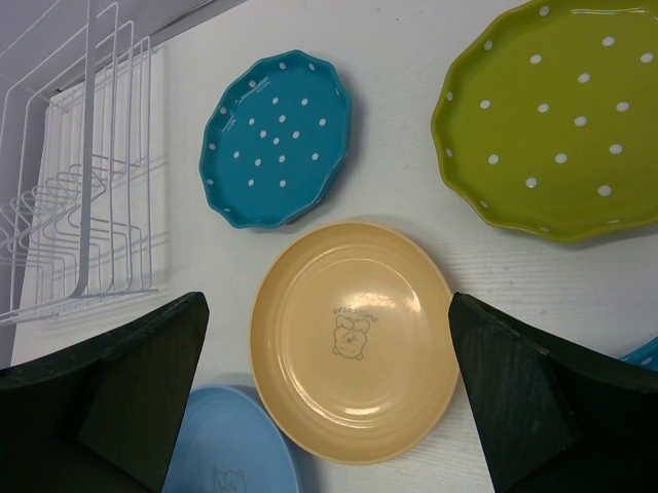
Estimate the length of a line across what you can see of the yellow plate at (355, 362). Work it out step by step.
Physical size ≈ 19.9 cm
Opposite edges: (341, 222), (364, 463)
Apparent size = √((364 - 341)² + (463 - 222)²) = 242 px
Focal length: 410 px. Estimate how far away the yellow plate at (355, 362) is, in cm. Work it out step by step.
Depth = focal length · physical size / apparent size = 410 · 19.9 / 242 = 33.7 cm
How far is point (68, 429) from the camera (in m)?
0.072
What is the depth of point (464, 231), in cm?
32.7
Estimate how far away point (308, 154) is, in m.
0.409
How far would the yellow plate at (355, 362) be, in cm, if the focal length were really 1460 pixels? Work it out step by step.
Depth = focal length · physical size / apparent size = 1460 · 19.9 / 242 = 120.1 cm
